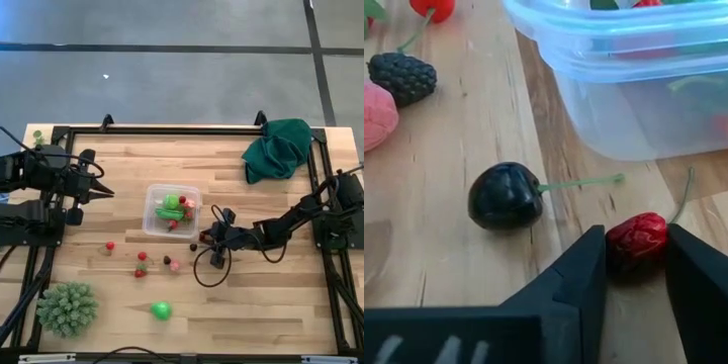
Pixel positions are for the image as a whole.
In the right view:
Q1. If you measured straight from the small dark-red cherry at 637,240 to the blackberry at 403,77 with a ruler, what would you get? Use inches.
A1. around 5.0 in

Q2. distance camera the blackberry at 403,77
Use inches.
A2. around 6.2 in

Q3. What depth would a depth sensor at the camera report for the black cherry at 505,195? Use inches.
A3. around 4.2 in

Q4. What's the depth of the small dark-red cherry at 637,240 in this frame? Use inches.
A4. around 3.7 in

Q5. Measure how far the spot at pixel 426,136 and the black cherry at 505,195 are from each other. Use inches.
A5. around 2.7 in

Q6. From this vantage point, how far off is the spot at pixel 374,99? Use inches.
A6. around 5.6 in

